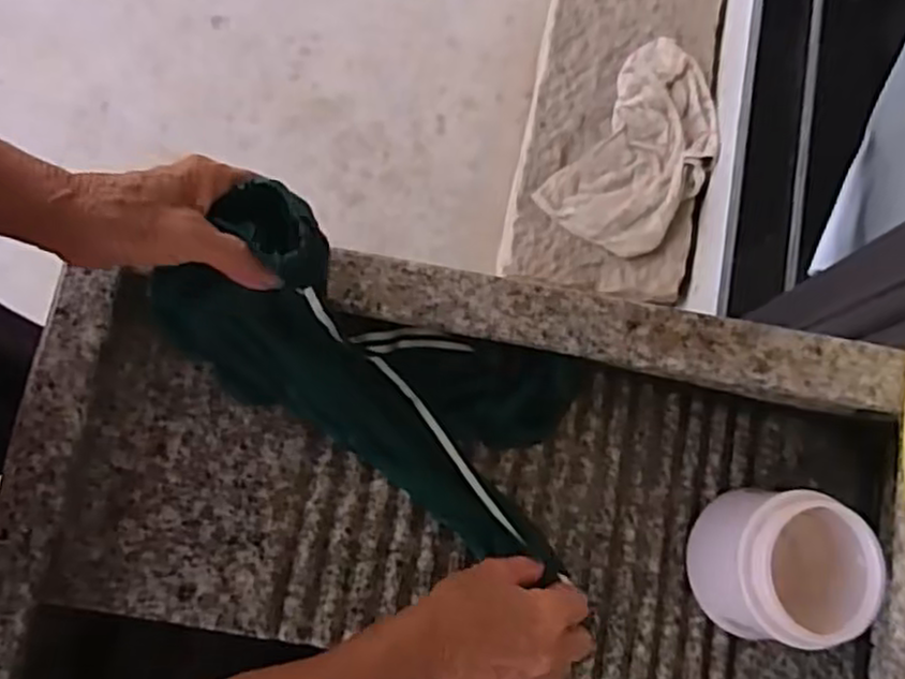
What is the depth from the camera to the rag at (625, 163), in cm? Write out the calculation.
Edge pixels: (697, 62), (577, 238)
Actual size across the view ≈ 32.6 cm
Size in pixels = √((697 − 577)² + (238 − 62)²) = 213 px
Focal length ≈ 780 px
Distance from the camera = focal length × actual size / size in pixels = 780 × 32.6 / 213 = 119.4 cm
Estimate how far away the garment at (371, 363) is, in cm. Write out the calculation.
Edge pixels: (147, 287), (562, 567)
Actual size across the view ≈ 31.6 cm
Size in pixels = √((562 − 147)² + (567 − 287)²) = 501 px
Distance from the camera = focal length × actual size / size in pixels = 780 × 31.6 / 501 = 49.2 cm
